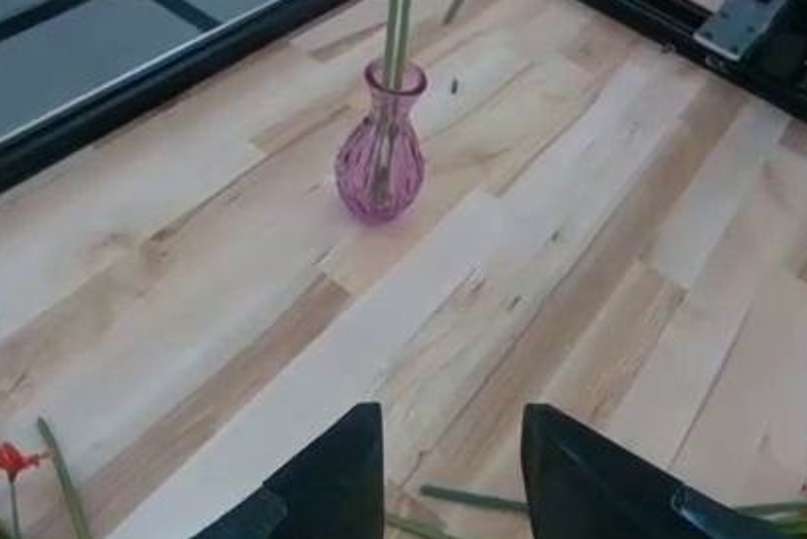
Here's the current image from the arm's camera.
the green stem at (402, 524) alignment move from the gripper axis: Left: 0.6 cm, then down: 16.5 cm
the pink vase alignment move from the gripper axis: Left: 2.0 cm, then up: 1.6 cm
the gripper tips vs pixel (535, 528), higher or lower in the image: Higher
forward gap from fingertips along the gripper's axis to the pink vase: 33.1 cm
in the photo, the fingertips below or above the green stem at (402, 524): Above
